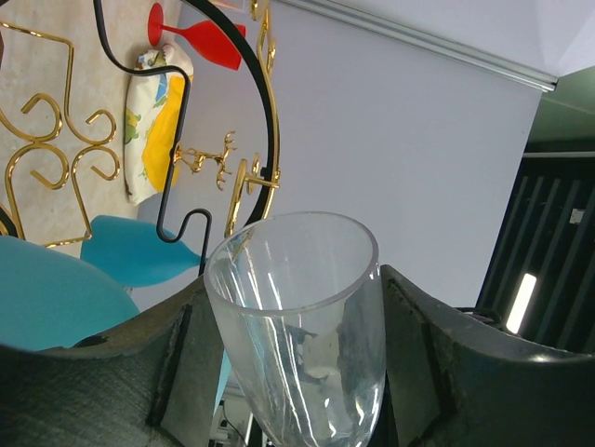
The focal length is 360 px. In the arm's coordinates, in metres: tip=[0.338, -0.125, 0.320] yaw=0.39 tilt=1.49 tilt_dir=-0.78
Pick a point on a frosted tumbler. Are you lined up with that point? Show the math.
Frosted tumbler: at (294, 288)
Going straight down, the gripper lands at: (304, 271)
Offset right in the image ≈ -0.008 m
Offset up in the image ≈ 0.001 m
Image right, in the arm's axes = (cos(yaw), sin(yaw)) = (cos(0.39), sin(0.39)) = (0.925, 0.380)
Image up, in the arm's axes = (-sin(yaw), cos(yaw)) = (-0.380, 0.925)
Move = offset right × image right + offset up × image up = -0.008 × (0.925, 0.380) + 0.001 × (-0.380, 0.925) = (-0.008, -0.002) m
Goal = tip + move = (0.338, -0.125) + (-0.008, -0.002) = (0.330, -0.127) m
Distance to move = √((-0.008)² + (-0.002)²) = 0.008 m
Lined up (within 0.02 m)? 0.008 < 0.02, so yes
